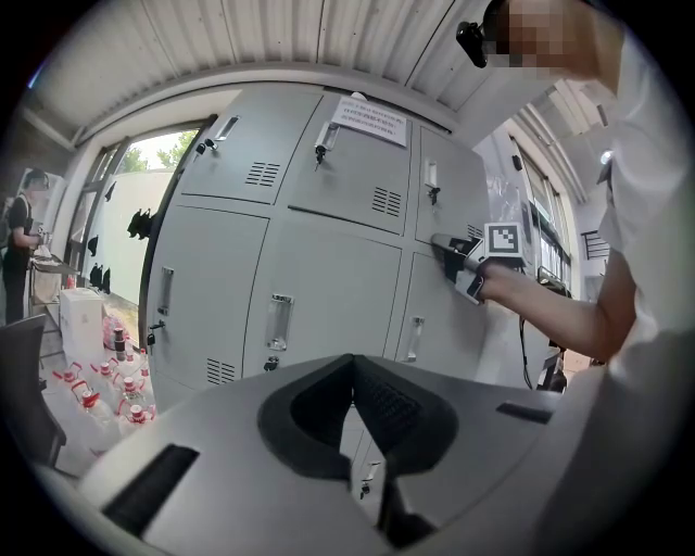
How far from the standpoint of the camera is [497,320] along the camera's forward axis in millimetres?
378

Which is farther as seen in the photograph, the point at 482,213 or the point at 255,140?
the point at 482,213

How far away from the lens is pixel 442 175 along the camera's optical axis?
39.8 cm

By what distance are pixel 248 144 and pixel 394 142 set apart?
0.382 m

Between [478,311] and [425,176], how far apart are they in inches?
15.97

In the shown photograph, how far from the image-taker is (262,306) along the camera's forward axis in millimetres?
294

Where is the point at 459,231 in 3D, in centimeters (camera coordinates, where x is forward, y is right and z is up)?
(39.6, 30.4, 12.4)

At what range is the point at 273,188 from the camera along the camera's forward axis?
30.9 cm

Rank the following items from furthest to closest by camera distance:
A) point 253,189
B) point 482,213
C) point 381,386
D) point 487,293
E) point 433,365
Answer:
1. point 482,213
2. point 433,365
3. point 253,189
4. point 487,293
5. point 381,386

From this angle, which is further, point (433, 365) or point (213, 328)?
point (433, 365)

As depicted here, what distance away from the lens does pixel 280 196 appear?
0.311m

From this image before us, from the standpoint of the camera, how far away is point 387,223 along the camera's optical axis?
1.155 ft

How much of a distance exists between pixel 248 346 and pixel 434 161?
675mm

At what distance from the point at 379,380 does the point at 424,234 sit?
371 millimetres

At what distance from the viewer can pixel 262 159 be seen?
0.306 meters

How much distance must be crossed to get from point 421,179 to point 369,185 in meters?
0.157

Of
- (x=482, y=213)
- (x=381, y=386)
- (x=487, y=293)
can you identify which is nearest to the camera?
(x=381, y=386)

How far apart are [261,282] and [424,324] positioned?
14.31 inches

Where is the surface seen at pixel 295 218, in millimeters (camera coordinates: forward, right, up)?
(315, -110, 118)

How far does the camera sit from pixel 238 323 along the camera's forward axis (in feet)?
0.928

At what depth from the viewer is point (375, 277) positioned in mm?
339

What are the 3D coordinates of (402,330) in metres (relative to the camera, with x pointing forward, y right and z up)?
(0.344, 0.116, -0.120)

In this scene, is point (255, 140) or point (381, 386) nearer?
point (381, 386)
